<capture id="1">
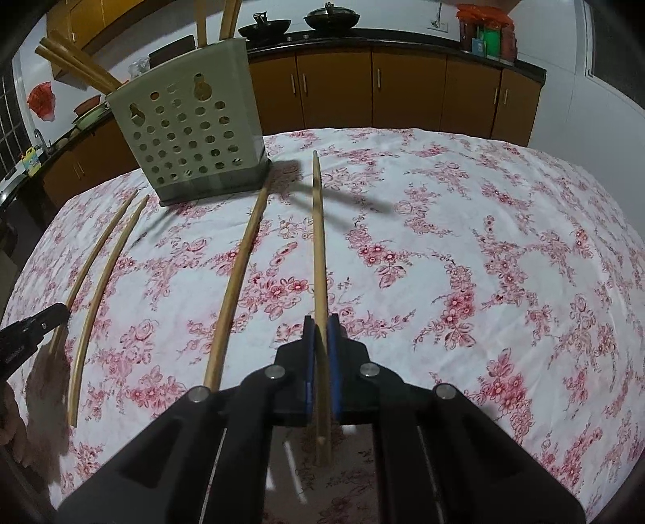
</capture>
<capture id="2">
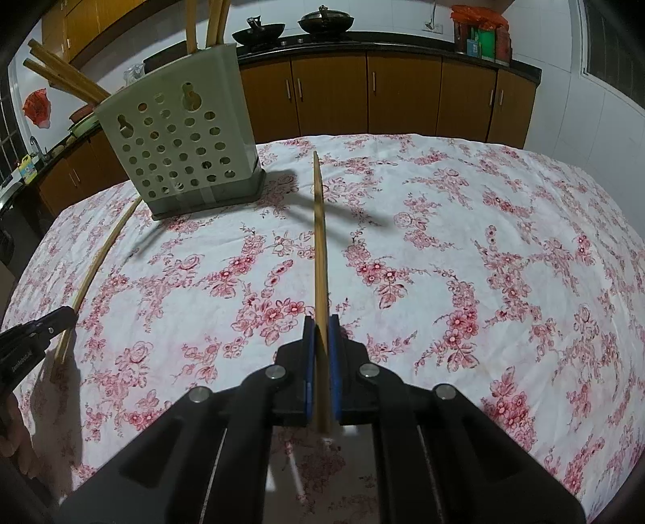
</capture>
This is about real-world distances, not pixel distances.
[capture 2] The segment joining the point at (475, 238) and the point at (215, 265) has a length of eight inches.
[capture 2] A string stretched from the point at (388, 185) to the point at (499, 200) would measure five inches.
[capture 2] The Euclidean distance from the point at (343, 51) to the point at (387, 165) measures forty-five inches.
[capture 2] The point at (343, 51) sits thirty-five inches from the camera.
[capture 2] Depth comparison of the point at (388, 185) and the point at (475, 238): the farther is the point at (388, 185).
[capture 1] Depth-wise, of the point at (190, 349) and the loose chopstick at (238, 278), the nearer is the point at (190, 349).
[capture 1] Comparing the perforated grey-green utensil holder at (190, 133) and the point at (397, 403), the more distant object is the perforated grey-green utensil holder at (190, 133).
